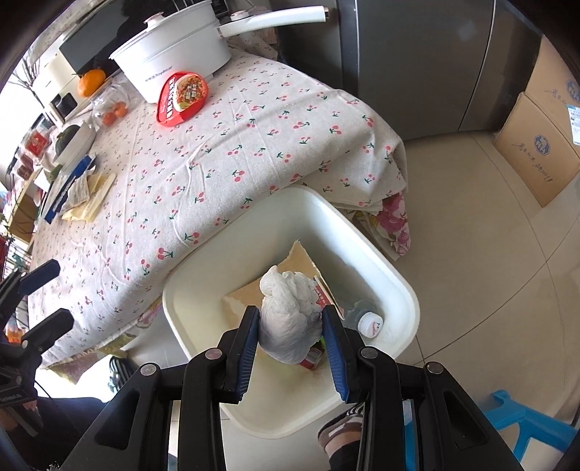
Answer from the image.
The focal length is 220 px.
Prompt: Range to the crumpled white tissue wad at (290, 319)? No need to be exact.
Response: 98 mm.

Prompt: Tell me the distance between the small bottle at (370, 324) and the spot at (186, 232). No need to be exact.
Response: 235 mm.

Prompt: What's the distance from my viewpoint to the small bottle at (370, 324)? No need to be exact.
Response: 259 mm.

Prompt: Which one is farther, camera-wise: the spot at (239, 149) or the spot at (357, 204)?
Response: The spot at (357, 204).

Prompt: how far the crumpled white tissue wad at (290, 319) from the spot at (239, 149)
No need to be exact.
Response: 197 mm.

